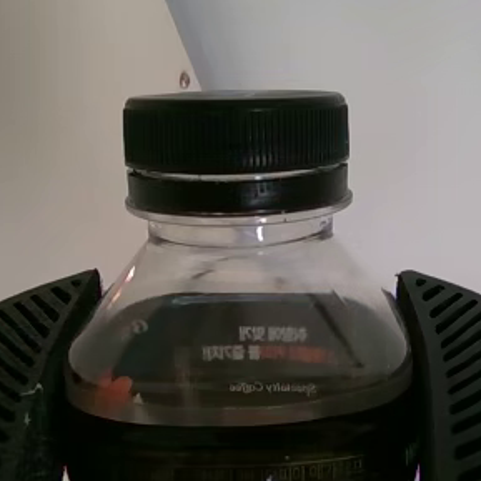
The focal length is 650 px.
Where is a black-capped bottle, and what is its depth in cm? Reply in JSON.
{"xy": [238, 450], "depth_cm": 8.9}
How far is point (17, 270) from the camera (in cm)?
42.7
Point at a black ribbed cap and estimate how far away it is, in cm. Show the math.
Position in the image: (212, 133)
Edges: (236, 92), (236, 212)
Apparent span = 212 - 92 = 120 px
Real span: about 1.8 cm
Depth = focal length * real span / apparent span = 650 * 1.8 / 120 = 9.8 cm
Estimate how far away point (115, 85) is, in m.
0.49
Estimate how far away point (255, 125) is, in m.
0.10
